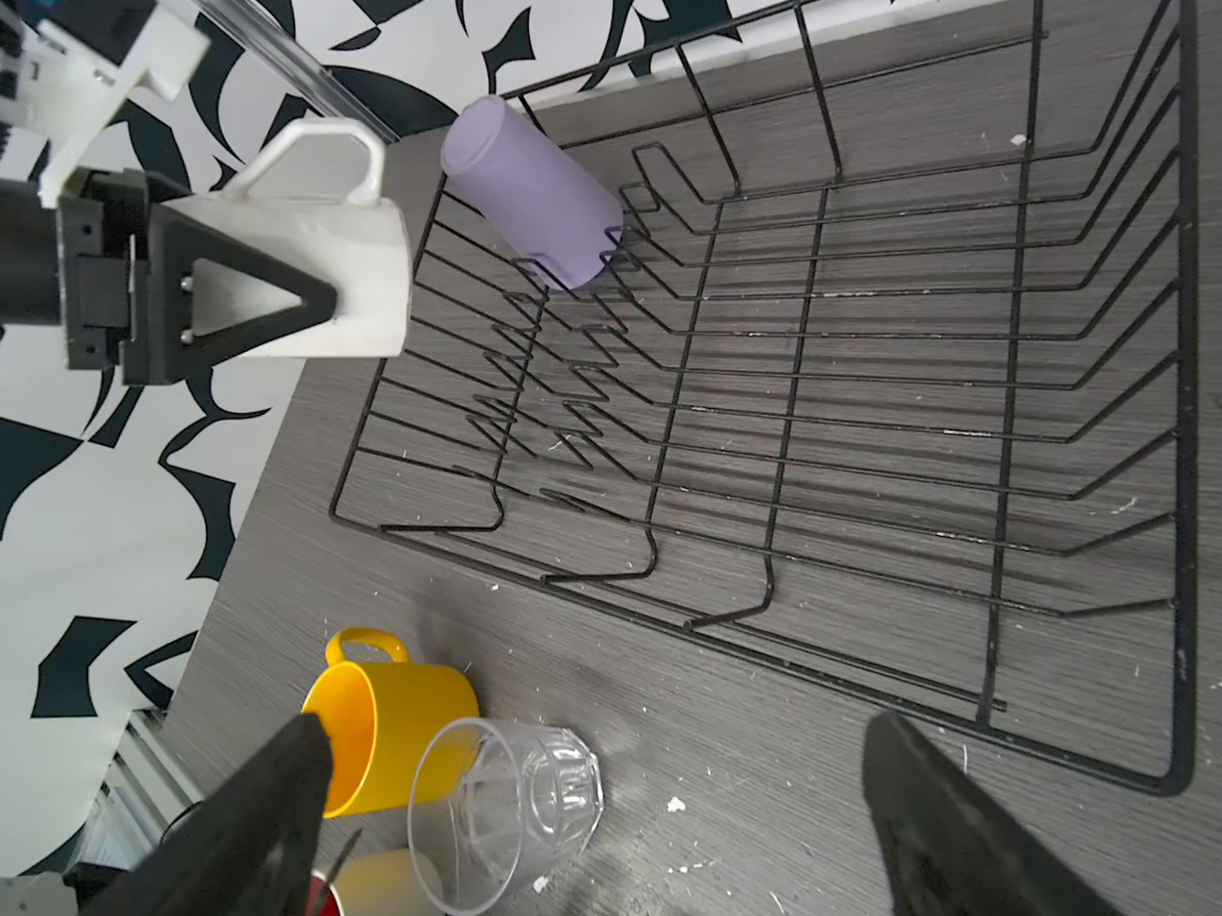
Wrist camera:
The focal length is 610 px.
Operator: Could a parallel gripper set to 6.8 in close around the lilac tumbler? Return a boolean.
Robot: True
Operator: Pick the farther one: the white faceted mug or the lilac tumbler.
Robot: The lilac tumbler
